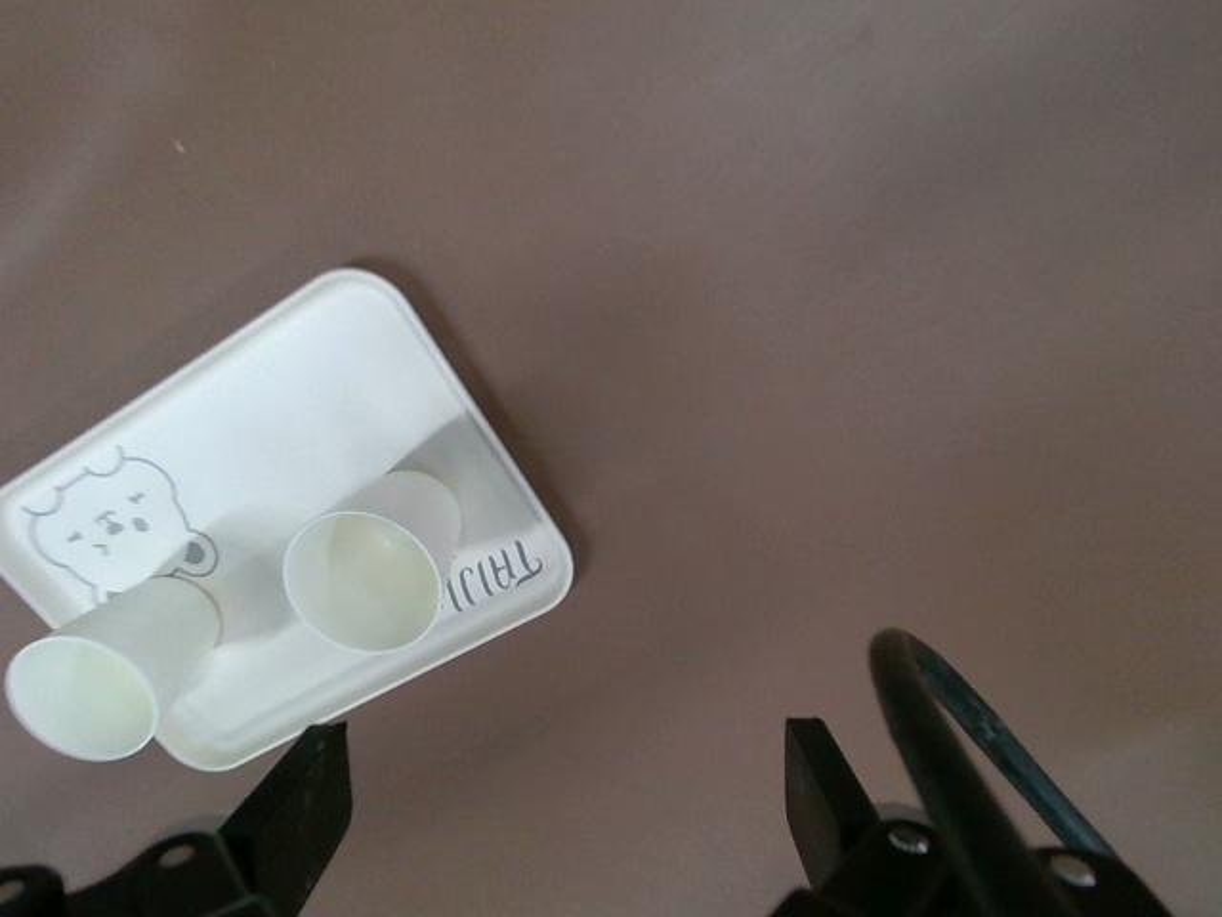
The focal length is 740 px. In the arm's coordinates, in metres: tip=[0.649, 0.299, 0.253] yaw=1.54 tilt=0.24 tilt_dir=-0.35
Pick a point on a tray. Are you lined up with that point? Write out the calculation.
Tray: pixel (333, 392)
Where the gripper would land: (625, 415)
Error right in the picture: about -0.159 m
Error up in the picture: about 0.014 m
Picture right, in the arm's axes = (cos(yaw), sin(yaw)) = (cos(1.54), sin(1.54)) = (0.031, 1.000)
Picture up, in the arm's axes = (-sin(yaw), cos(yaw)) = (-1.000, 0.031)
Move = error right * picture right + error up * picture up = -0.159 * (0.031, 1.000) + 0.014 * (-1.000, 0.031) = (-0.019, -0.159) m
Target = tip + move = (0.649, 0.299) + (-0.019, -0.159) = (0.630, 0.140) m
Distance to move = sqrt((-0.019)^2 + (-0.159)^2) = 0.160 m
Lined up (within 0.02 m)? 0.160 >= 0.02, so no
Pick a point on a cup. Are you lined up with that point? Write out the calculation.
Cup: pixel (90, 688)
Where the gripper would land: (625, 415)
Error right in the picture: about -0.284 m
Error up in the picture: about -0.133 m
Picture right, in the arm's axes = (cos(yaw), sin(yaw)) = (cos(1.54), sin(1.54)) = (0.031, 1.000)
Picture up, in the arm's axes = (-sin(yaw), cos(yaw)) = (-1.000, 0.031)
Move = error right * picture right + error up * picture up = -0.284 * (0.031, 1.000) + (-0.133) * (-1.000, 0.031) = (0.124, -0.288) m
Target = tip + move = (0.649, 0.299) + (0.124, -0.288) = (0.773, 0.011) m
Distance to move = sqrt(0.124^2 + (-0.288)^2) = 0.314 m
Lined up (within 0.02 m)? 0.314 >= 0.02, so no
